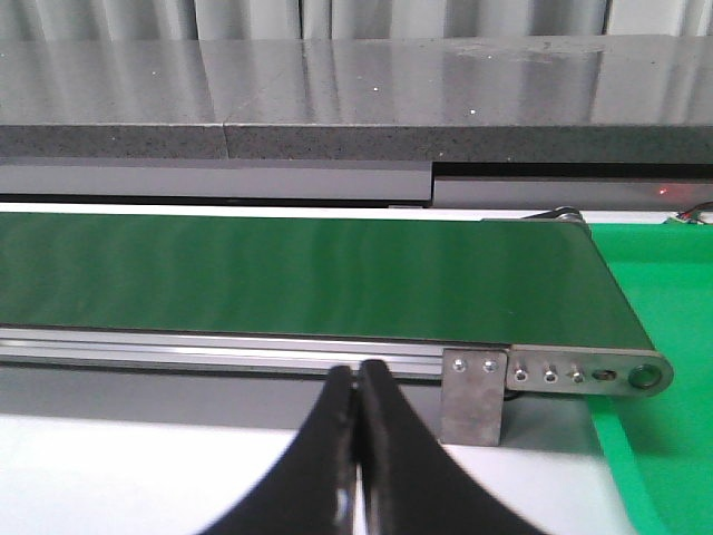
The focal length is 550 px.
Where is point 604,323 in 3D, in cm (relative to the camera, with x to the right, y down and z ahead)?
(13.8, 3.8, 30.3)

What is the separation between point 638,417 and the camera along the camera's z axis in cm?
33.2

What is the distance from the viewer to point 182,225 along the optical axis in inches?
16.79

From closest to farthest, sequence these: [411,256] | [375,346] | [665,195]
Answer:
[375,346] < [411,256] < [665,195]

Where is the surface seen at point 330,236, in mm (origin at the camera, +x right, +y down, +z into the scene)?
(-17, -13, 403)

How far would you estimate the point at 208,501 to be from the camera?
29.5 centimetres

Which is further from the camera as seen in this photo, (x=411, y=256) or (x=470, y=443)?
(x=411, y=256)

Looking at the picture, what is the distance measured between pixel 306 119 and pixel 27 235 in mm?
293

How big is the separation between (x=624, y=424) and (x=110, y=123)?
56.0 cm

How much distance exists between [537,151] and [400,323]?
32.9 centimetres

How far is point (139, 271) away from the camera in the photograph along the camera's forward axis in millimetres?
367

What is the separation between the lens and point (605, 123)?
1.792ft

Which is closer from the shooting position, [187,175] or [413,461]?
[413,461]

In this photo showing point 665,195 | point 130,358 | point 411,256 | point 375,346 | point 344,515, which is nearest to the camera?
point 344,515

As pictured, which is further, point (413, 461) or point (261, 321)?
point (261, 321)

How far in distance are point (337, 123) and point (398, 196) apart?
10.7cm

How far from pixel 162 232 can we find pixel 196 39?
969 mm

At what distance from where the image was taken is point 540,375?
287mm

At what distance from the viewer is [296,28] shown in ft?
3.921

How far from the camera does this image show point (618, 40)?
3.314ft

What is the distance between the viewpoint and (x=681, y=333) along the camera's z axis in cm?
40.3

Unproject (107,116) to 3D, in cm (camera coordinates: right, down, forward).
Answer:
(-27.8, -15.6, 62.6)

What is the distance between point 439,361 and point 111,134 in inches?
18.58
